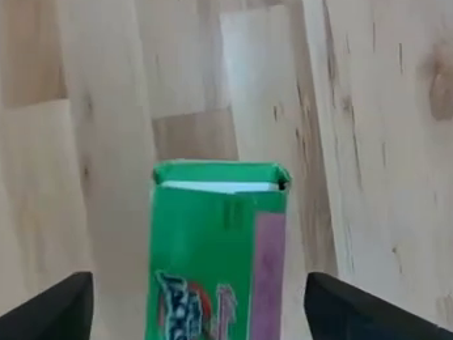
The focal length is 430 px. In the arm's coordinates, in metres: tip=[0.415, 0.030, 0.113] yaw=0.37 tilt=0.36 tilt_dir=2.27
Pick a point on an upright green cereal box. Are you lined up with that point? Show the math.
Upright green cereal box: pixel (214, 298)
Where the gripper would land: (205, 293)
Gap right in the picture ≈ 0.003 m
Gap up in the picture ≈ -0.001 m
Picture right, in the arm's axes = (cos(yaw), sin(yaw)) = (cos(0.37), sin(0.37)) = (0.932, 0.362)
Picture up, in the arm's axes = (-sin(yaw), cos(yaw)) = (-0.362, 0.932)
Move = gap right × picture right + gap up × picture up = 0.003 × (0.932, 0.362) + (-0.001) × (-0.362, 0.932) = (0.003, 0.000) m
New position = tip + move = (0.415, 0.030) + (0.003, 0.000) = (0.418, 0.030) m
Length of the move = √(0.003² + 0.000²) = 0.003 m
Lined up (within 0.02 m)? 0.003 < 0.02, so yes
